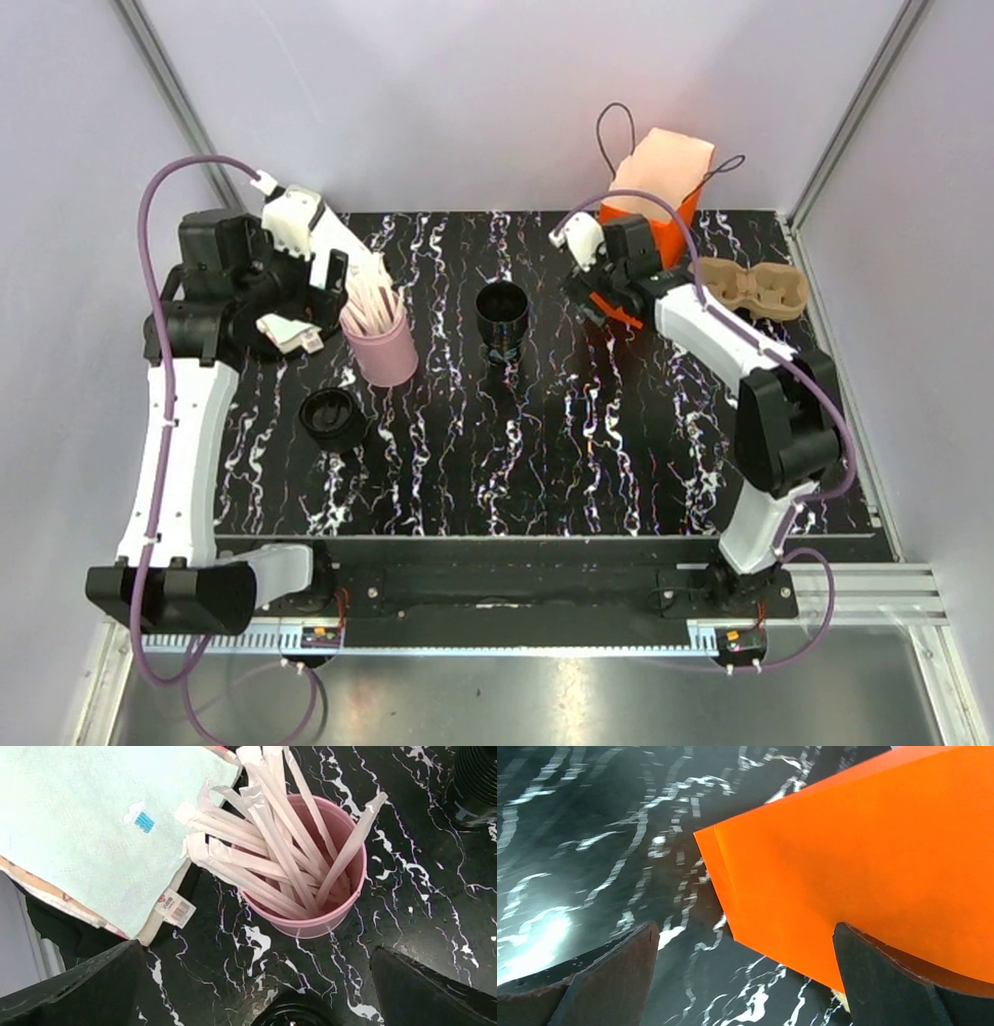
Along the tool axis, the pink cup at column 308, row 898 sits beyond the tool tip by 0.17m.
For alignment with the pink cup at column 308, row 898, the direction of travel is right.
